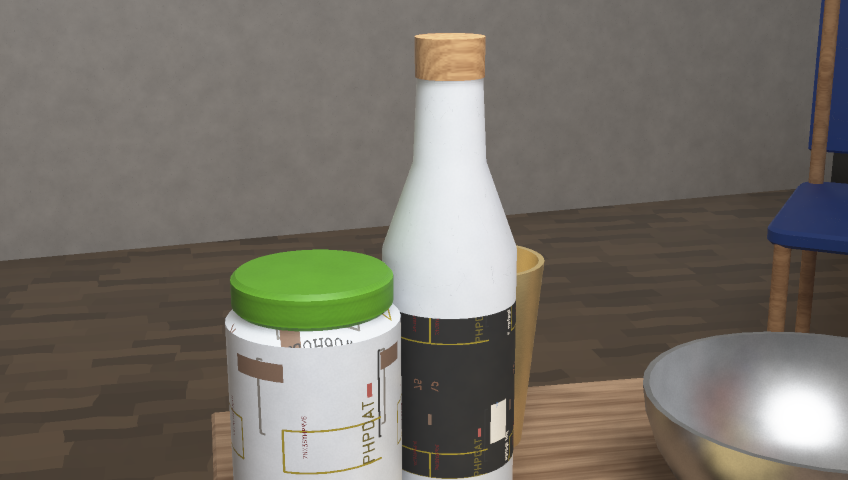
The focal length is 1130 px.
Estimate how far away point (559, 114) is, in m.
3.789
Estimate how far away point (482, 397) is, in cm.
49.3
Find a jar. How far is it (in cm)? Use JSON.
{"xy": [314, 368], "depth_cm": 43.8}
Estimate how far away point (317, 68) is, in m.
3.480
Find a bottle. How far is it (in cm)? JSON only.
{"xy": [453, 278], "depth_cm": 47.5}
